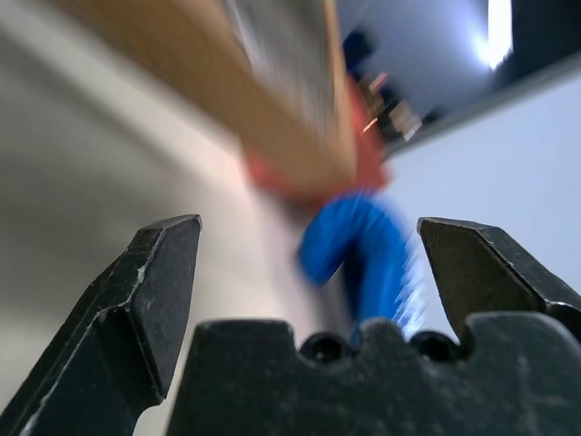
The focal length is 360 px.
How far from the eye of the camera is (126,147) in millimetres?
227

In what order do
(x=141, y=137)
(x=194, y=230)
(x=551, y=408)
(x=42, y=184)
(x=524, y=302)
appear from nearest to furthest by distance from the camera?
(x=551, y=408) → (x=524, y=302) → (x=194, y=230) → (x=42, y=184) → (x=141, y=137)

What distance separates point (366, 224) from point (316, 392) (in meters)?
0.256

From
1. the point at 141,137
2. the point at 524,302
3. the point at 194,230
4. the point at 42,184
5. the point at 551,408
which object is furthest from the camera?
the point at 141,137

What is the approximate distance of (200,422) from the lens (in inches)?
1.66

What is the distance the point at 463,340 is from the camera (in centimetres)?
5.4

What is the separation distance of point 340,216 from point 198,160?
0.430ft

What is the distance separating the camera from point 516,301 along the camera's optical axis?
65 mm

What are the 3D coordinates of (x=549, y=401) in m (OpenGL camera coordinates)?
(0.032, -0.023, -0.043)

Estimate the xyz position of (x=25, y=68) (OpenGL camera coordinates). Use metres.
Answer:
(-0.128, 0.074, -0.175)

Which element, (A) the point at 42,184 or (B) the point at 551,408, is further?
(A) the point at 42,184

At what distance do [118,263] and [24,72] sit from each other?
6.35 inches

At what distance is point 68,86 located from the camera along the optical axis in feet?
0.652

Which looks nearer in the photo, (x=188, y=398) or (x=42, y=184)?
(x=188, y=398)

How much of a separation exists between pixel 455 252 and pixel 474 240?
0.010m

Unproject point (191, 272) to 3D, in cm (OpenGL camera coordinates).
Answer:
(-2.6, -1.5, -9.8)

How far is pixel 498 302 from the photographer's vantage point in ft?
0.228

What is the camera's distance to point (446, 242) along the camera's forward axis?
0.091m

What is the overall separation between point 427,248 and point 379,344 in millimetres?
60

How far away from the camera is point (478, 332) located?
52 mm

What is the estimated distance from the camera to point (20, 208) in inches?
5.62

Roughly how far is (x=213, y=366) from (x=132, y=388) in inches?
1.06

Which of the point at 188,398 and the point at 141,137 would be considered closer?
the point at 188,398
